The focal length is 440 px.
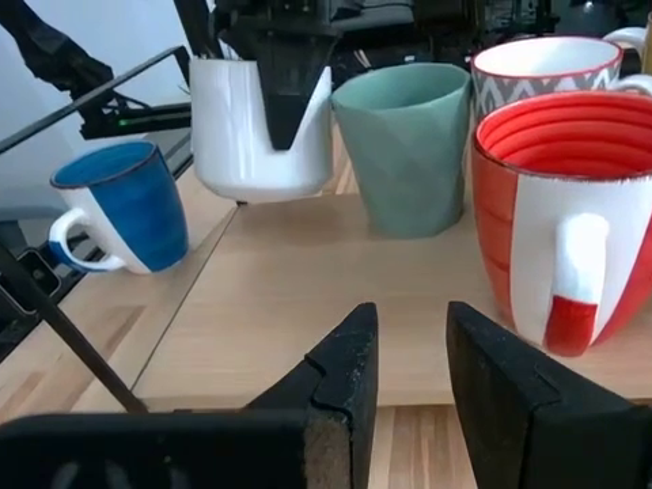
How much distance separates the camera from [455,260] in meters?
0.28

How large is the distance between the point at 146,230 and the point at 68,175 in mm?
76

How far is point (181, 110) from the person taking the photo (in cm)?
78.2

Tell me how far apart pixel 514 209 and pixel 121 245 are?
1.113 ft

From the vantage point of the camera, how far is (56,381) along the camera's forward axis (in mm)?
341

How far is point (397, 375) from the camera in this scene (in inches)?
8.73

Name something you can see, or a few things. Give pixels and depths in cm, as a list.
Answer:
- teal-green mug (404,143): 26.1 cm
- white mug (261,136): 29.3 cm

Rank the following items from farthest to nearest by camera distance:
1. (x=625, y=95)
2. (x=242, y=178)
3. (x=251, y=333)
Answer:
(x=242, y=178) → (x=251, y=333) → (x=625, y=95)

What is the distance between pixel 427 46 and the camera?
2.003 feet

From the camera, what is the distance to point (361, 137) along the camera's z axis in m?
0.27

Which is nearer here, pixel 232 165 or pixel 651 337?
pixel 651 337

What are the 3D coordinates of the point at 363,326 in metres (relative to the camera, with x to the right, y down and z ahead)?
(0.008, 0.016, 0.089)

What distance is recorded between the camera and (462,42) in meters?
0.59

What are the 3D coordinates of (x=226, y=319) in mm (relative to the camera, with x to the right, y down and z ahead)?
(-62, 47, 286)

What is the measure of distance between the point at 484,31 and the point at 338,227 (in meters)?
0.42

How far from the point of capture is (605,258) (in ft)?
0.45

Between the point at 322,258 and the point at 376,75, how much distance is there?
0.14m

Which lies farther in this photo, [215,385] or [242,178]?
[242,178]
